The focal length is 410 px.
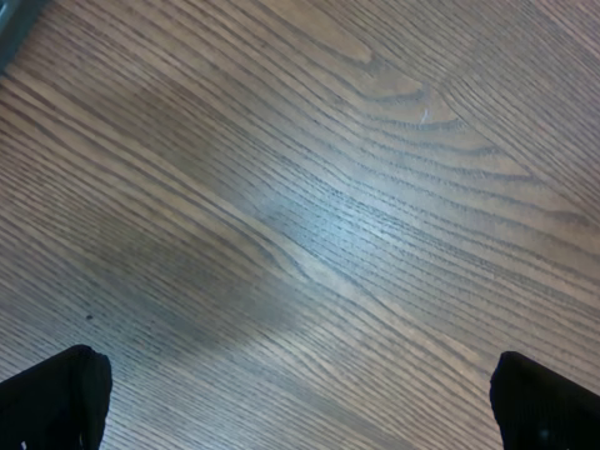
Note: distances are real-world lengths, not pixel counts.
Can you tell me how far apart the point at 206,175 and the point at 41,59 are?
0.105 metres

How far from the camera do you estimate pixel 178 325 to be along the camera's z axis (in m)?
0.233

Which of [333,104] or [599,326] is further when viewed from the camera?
[599,326]

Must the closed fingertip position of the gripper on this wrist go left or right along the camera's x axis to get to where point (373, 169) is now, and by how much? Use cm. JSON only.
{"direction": "right", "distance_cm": 4.6}

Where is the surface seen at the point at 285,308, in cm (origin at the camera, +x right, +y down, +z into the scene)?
(-0.9, 5.0, 24.4)

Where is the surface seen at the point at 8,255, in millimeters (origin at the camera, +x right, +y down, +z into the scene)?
(-157, 16, 216)

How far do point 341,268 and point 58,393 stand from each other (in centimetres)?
18.4

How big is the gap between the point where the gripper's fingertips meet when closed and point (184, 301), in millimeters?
153

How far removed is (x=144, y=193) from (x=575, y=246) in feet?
0.923

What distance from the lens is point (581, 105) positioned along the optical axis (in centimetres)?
27.1

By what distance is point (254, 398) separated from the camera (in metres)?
0.244

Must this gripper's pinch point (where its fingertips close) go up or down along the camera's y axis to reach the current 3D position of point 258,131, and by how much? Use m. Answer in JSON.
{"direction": "up", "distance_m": 0.088}

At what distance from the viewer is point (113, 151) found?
22.2cm

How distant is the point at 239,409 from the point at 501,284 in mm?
186

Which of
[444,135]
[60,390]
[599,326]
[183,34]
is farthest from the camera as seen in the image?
[599,326]

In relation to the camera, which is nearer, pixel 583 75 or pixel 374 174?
pixel 374 174

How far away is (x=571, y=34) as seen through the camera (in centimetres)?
26.6

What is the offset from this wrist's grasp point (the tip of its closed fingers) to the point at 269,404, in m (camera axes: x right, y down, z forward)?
(-0.017, 0.075, 0.151)

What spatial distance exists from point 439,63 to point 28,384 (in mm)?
260

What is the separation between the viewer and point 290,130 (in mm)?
238

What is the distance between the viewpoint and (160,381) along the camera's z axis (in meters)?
0.234

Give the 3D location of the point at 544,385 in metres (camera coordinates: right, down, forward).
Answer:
(0.047, 0.031, 0.077)

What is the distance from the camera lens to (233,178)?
234mm

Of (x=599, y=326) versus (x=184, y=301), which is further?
(x=599, y=326)

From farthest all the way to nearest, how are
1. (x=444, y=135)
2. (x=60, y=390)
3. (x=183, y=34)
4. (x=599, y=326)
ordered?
(x=599, y=326), (x=444, y=135), (x=183, y=34), (x=60, y=390)

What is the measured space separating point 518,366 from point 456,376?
20.2cm

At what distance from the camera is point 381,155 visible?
0.815 ft
